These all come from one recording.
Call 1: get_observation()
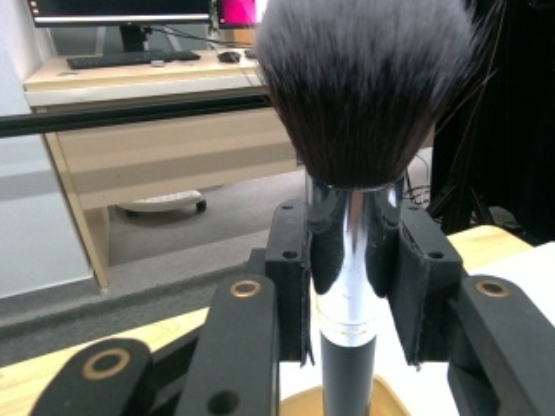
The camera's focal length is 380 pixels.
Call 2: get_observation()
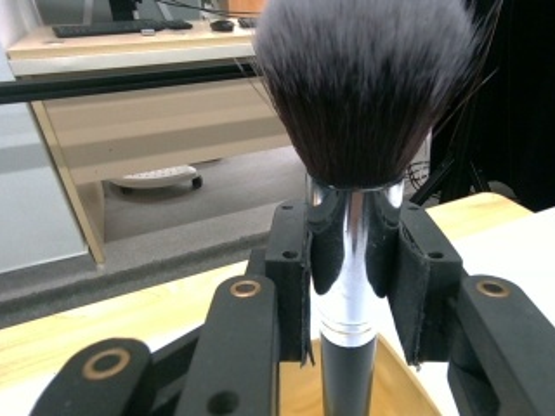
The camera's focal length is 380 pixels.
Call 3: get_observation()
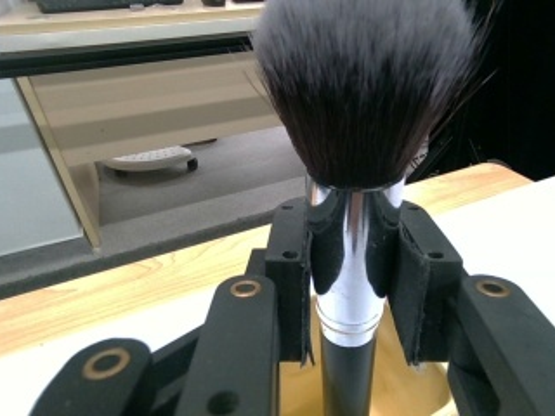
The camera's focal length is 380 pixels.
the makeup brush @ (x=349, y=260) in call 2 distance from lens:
87 mm
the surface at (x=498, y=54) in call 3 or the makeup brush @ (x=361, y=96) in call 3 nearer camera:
The makeup brush @ (x=361, y=96) in call 3
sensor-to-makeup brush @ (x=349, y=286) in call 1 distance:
90 mm
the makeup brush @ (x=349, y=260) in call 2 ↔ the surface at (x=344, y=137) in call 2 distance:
30 mm
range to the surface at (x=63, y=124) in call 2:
1208 mm
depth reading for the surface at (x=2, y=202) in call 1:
1211 mm
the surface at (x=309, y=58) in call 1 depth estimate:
65 mm
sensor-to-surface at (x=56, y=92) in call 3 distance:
1168 mm
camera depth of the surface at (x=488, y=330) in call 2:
57 mm
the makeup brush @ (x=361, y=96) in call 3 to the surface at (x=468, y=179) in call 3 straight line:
515 mm
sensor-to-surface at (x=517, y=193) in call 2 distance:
1420 mm
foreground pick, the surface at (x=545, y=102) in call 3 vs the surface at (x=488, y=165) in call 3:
The surface at (x=488, y=165) in call 3
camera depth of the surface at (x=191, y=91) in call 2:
1282 mm
